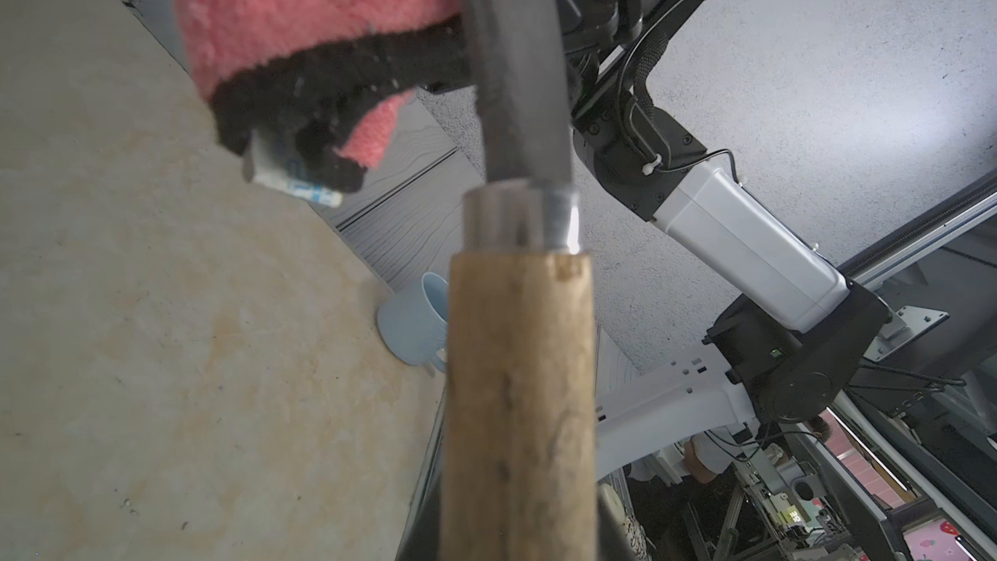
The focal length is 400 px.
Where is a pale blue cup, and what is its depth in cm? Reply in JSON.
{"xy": [413, 315], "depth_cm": 52.4}
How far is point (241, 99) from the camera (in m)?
0.06
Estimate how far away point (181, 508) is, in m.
0.27
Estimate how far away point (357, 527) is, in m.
0.37
